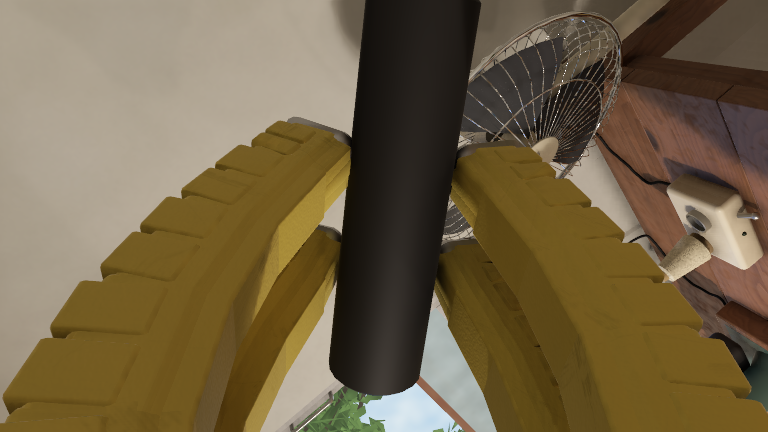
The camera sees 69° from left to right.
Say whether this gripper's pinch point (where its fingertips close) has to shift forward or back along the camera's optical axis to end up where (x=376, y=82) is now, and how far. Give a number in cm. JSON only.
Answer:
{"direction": "back", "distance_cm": 2.5}

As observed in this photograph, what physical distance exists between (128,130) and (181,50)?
16.4cm

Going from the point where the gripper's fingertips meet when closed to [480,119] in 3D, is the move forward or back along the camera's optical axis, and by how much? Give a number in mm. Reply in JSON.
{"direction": "forward", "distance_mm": 633}

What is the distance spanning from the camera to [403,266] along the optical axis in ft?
0.44

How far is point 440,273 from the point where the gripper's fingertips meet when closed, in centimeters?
2.0

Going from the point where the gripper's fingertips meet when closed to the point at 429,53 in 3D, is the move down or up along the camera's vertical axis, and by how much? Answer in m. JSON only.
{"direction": "up", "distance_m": 0.034}

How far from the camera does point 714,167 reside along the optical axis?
2.977 ft

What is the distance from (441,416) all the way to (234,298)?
9.71 metres

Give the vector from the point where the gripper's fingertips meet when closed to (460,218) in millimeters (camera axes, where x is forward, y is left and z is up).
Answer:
(693, -113, -4)

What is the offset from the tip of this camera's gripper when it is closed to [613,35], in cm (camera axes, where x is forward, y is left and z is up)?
(71.7, -35.4, 28.0)

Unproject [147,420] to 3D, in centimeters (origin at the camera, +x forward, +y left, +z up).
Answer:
(6.6, 2.8, -2.4)

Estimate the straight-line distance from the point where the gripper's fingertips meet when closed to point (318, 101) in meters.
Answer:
0.92

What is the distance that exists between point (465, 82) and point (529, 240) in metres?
0.04

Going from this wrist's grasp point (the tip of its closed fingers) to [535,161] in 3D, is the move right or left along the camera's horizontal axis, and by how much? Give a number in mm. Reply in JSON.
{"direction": "right", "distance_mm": 33}

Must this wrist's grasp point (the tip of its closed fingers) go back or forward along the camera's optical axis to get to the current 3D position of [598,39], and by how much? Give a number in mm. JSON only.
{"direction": "forward", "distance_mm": 682}

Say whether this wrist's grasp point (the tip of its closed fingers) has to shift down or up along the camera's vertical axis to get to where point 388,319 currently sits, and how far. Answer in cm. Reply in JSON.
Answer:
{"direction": "down", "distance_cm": 2.6}

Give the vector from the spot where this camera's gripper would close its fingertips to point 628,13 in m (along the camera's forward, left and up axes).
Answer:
(0.721, -0.378, 0.315)

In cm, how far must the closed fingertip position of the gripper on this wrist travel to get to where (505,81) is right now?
63.3

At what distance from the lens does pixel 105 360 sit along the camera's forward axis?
0.07 meters

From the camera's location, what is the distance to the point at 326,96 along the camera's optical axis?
40.59 inches
